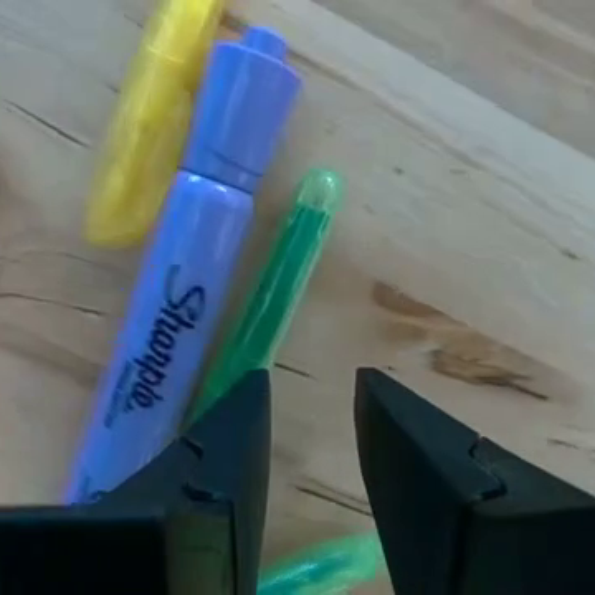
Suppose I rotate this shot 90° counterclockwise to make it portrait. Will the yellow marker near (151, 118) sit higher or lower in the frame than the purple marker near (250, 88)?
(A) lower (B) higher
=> A
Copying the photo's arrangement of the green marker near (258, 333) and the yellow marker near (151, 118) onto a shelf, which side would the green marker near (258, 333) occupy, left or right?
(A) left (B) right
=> B
